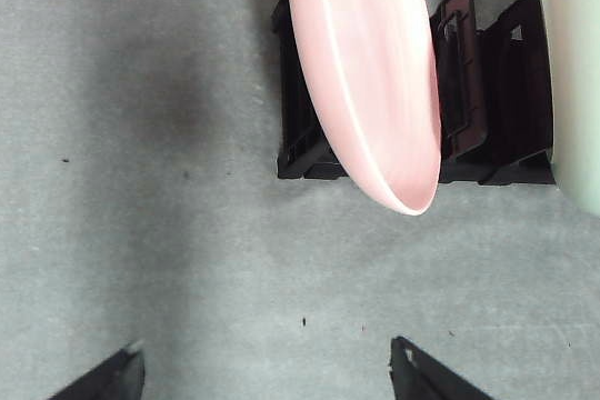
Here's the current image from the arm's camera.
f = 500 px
How far away is the black rack at [491, 71] from the hand's fingertips?
approx. 0.329 m
Identify whether the pink plate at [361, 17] is left or right of the gripper in the image.
right
In the gripper frame, where vertically is the pink plate compared with the gripper's line of pointing?
0.087 m up
How far to go forward till I'm level with the pink plate?
approx. 0.235 m
